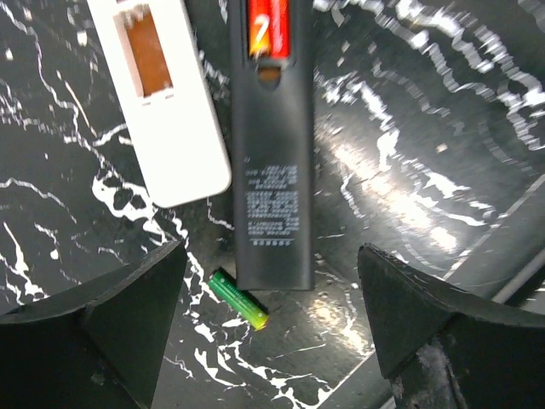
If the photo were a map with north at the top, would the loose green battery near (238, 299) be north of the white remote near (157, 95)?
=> no
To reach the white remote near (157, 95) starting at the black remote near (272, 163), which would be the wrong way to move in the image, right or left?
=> right
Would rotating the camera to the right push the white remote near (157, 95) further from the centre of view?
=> yes
